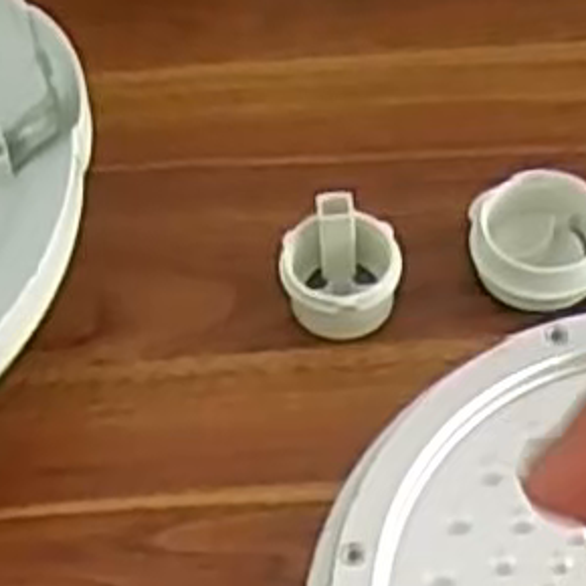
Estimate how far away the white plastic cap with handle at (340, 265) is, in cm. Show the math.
Endpoints: (340, 190), (340, 341)
Real size ≈ 4.5 cm
Size in the image = 341 - 190 = 151 px
Focal length ≈ 1340 px
Depth = focal length × real size / size in the image = 1340 × 4.5 / 151 = 39.9 cm
